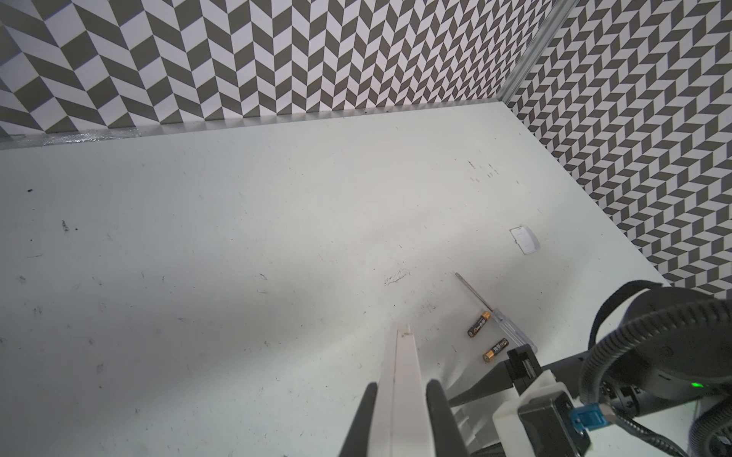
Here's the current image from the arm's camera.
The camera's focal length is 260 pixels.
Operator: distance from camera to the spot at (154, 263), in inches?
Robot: roughly 9.8 in
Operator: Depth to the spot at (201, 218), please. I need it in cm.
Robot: roughly 28.7 cm
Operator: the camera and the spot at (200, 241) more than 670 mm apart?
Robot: no
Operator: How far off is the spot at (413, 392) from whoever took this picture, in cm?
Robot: roughly 7.6 cm
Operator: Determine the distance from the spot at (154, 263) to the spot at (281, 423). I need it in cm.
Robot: roughly 18.9 cm
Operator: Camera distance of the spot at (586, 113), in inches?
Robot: roughly 25.9 in
